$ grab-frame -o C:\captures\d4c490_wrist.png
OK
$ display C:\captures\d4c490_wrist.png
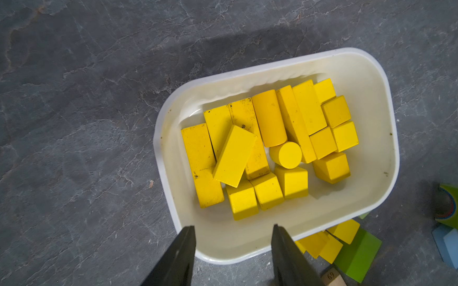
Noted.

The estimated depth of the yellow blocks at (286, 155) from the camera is 205 millimeters.
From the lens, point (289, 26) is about 229 millimeters away.
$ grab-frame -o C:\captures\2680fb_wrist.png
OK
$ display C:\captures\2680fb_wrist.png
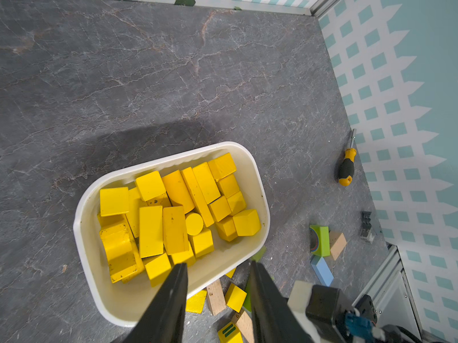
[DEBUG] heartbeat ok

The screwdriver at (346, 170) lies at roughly 517 millimeters from the camera.
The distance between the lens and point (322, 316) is 174 millimeters.
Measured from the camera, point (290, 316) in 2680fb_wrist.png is 65 millimeters away.
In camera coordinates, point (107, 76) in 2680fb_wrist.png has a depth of 268 millimeters.
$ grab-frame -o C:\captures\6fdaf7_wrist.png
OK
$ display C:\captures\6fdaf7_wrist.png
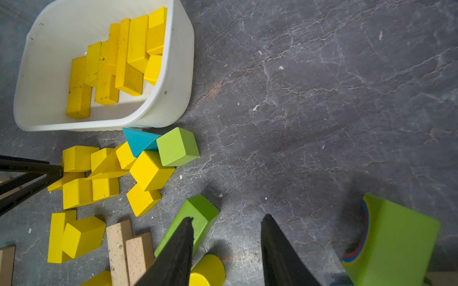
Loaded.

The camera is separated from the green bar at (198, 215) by 146 millimeters.
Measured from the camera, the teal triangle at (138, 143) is 180 millimeters away.
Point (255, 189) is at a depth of 161 millimeters.
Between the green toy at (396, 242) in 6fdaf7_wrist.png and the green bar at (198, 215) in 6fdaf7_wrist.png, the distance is 140 millimeters.
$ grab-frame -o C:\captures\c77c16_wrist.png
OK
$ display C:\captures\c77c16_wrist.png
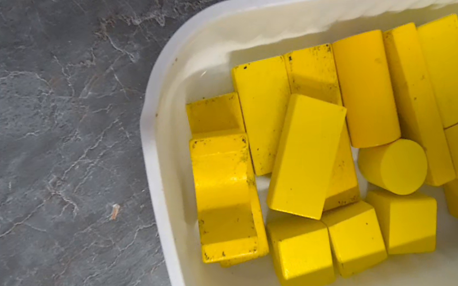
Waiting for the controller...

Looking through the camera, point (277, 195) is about 200 millimeters away.
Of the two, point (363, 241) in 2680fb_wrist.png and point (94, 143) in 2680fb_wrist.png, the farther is point (363, 241) in 2680fb_wrist.png.
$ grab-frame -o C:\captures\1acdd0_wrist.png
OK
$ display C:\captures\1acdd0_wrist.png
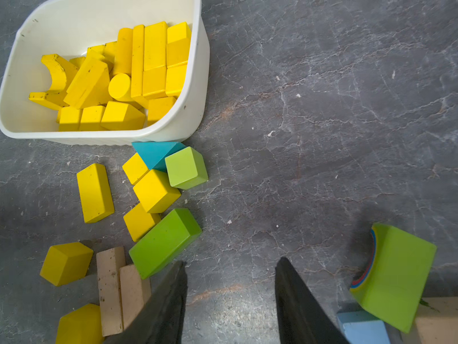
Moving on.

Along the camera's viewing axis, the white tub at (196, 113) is 196 millimeters out.
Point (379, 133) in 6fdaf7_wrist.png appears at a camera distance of 136 millimeters.
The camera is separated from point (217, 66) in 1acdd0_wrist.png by 232 millimeters.
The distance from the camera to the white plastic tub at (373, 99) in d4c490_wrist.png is 195 millimeters.
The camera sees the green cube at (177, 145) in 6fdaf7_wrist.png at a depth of 162 millimeters.
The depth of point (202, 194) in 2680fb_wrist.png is 294 millimeters.
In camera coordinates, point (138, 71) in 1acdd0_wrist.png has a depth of 220 millimeters.
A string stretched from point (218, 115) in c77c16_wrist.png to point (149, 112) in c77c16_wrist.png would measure 60 millimeters.
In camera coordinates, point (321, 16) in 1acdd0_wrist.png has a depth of 210 millimeters.
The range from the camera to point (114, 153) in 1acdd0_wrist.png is 248 millimeters.
